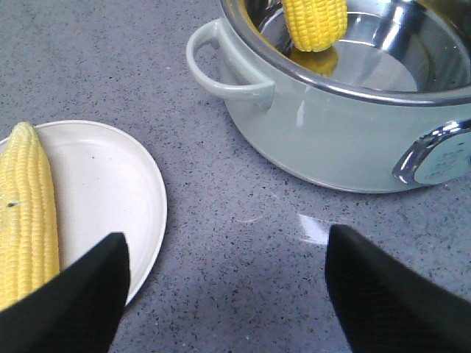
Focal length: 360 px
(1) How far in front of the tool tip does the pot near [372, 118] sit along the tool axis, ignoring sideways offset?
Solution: 106 millimetres
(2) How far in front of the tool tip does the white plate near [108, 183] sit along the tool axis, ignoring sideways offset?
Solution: 201 millimetres
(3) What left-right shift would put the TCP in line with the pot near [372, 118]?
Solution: Right 87 millimetres
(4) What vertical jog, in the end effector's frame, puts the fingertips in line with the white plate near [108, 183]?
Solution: Down 69 millimetres
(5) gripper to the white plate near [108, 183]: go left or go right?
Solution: Left
